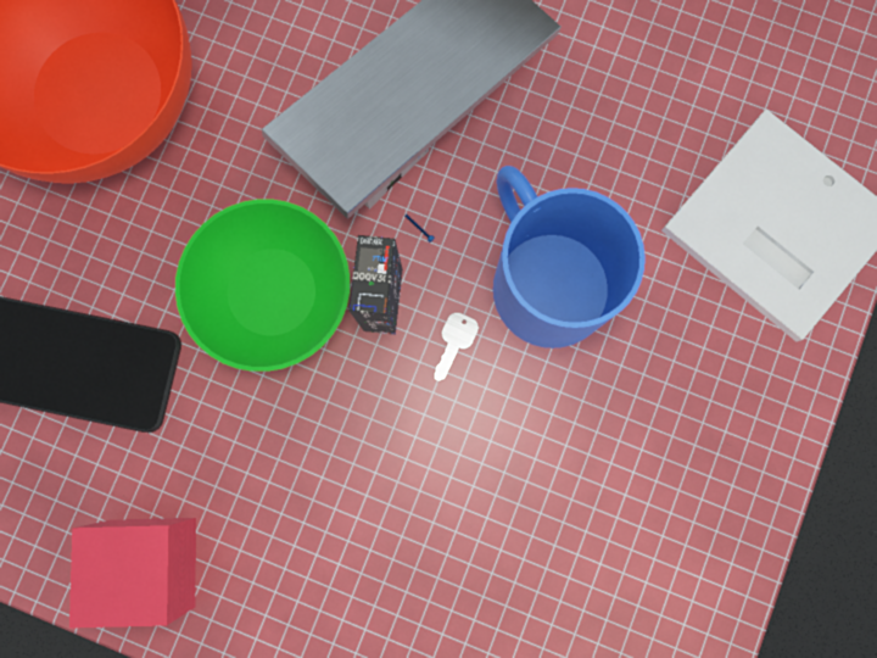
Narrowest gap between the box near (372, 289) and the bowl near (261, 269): 0.9 centimeters
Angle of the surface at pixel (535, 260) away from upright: 90 degrees
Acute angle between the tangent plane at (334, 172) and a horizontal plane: 11 degrees
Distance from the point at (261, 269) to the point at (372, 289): 12.9 centimeters
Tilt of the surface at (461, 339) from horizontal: 1 degree
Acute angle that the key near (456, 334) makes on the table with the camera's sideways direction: 65 degrees
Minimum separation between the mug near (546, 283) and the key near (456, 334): 1.7 centimeters
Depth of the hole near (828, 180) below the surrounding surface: 0.5 centimeters
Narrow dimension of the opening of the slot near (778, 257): 1.7 centimeters
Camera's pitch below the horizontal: 82 degrees
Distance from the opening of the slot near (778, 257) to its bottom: 0.7 centimeters
